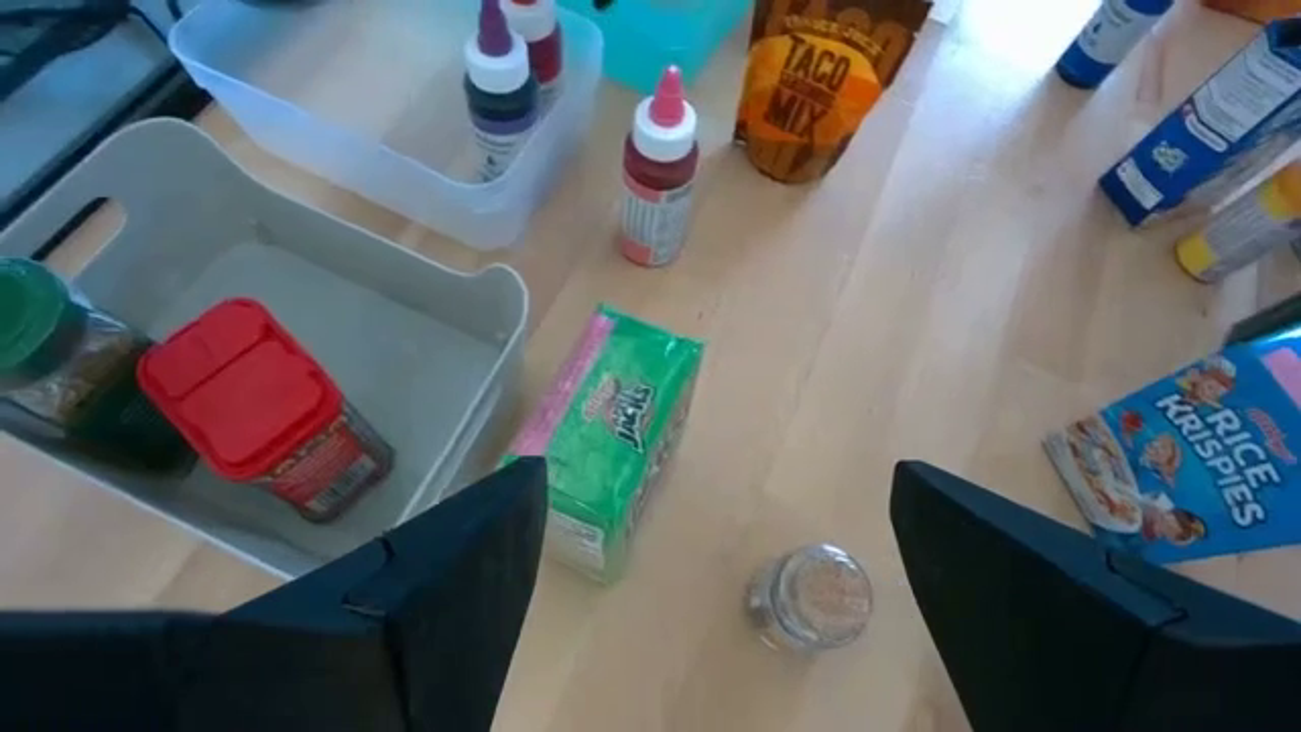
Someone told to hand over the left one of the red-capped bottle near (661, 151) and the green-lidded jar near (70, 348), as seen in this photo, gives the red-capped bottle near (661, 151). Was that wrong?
Yes

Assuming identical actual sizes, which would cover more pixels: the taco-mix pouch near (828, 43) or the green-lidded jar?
The green-lidded jar

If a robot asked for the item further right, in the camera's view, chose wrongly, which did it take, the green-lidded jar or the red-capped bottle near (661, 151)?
The green-lidded jar

